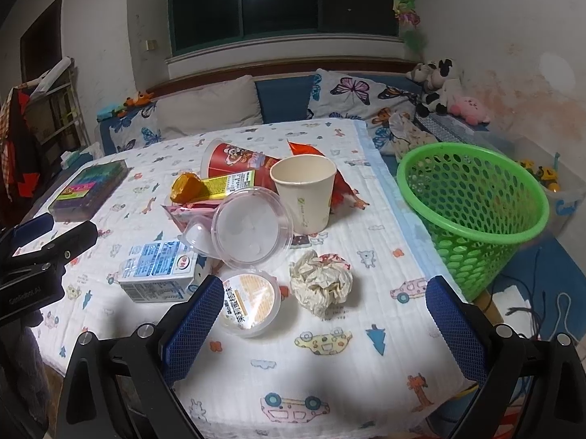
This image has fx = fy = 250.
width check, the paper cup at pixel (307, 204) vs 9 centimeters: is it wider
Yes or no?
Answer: no
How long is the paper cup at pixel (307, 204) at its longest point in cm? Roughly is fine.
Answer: 10 centimeters
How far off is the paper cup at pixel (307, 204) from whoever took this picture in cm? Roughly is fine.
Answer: 28 centimeters
